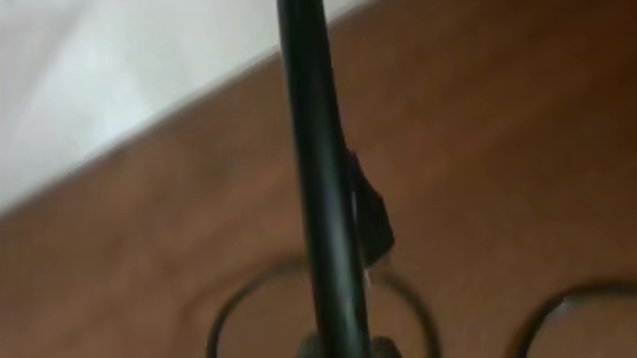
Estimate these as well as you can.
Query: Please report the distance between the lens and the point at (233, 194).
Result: Looking through the camera, the point at (233, 194) is about 0.426 meters away.
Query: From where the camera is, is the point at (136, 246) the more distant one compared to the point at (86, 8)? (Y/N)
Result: Y
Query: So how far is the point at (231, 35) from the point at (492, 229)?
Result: The actual distance between the point at (231, 35) and the point at (492, 229) is close to 0.217 meters.
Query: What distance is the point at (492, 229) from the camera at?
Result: The point at (492, 229) lies at roughly 0.386 meters from the camera.
